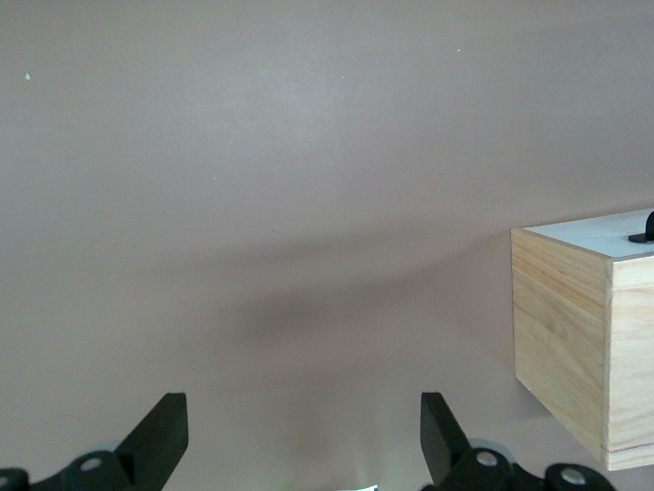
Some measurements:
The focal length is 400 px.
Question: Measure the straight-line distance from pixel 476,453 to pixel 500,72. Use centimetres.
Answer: Roughly 56.9 cm in a straight line.

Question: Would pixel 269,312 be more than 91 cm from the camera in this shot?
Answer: no

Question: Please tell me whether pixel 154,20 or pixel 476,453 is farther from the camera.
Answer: Pixel 154,20.

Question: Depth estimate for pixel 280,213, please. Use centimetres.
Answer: Close to 56.8 cm.

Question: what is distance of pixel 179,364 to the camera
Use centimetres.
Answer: Close to 61.0 cm.

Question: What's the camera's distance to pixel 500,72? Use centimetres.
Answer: It's roughly 54.6 cm from the lens.

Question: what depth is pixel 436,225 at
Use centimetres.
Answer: It's about 59.0 cm away.

